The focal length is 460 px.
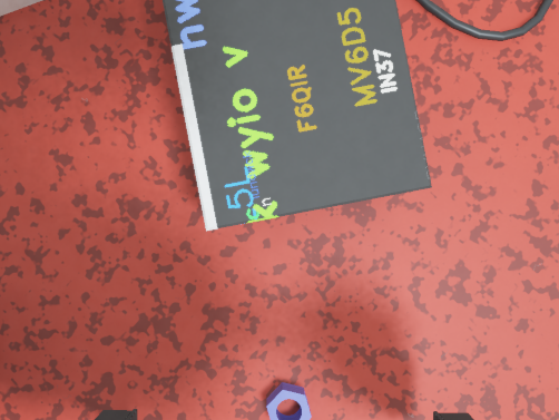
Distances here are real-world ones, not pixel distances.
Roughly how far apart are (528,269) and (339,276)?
0.080 meters

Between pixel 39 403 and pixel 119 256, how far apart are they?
0.069 m

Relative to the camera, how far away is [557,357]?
0.637 ft

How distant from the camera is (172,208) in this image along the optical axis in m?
0.192

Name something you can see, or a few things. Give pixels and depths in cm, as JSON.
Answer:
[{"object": "nut", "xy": [284, 394], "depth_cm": 18.3}, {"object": "box", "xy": [294, 101], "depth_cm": 14.4}]

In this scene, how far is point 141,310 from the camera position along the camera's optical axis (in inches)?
7.53

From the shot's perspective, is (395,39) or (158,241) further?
(158,241)

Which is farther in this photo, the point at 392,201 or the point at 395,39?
the point at 392,201

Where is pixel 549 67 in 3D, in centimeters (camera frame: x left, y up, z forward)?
(-11.5, 6.1, 19.5)

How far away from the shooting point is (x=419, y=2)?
0.629ft

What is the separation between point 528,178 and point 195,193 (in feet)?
0.462

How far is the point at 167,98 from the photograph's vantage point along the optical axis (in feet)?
0.629

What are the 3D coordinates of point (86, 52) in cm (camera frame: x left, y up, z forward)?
(8.1, 6.6, 19.1)

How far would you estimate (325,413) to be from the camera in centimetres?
19.2

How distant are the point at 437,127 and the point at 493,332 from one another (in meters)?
0.090

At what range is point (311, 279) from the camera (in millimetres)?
192

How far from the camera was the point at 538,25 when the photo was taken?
19.5cm
